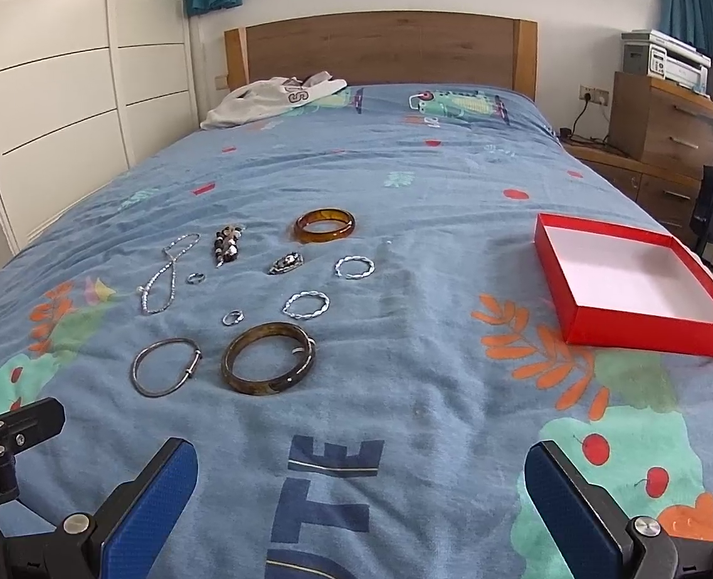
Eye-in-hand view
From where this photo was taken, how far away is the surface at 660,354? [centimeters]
26.1cm
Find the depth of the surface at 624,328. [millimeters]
262mm
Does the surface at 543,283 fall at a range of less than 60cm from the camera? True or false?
true
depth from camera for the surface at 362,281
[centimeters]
37.6cm
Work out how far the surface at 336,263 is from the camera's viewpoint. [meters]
0.410m
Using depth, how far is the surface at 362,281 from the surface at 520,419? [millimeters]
199mm
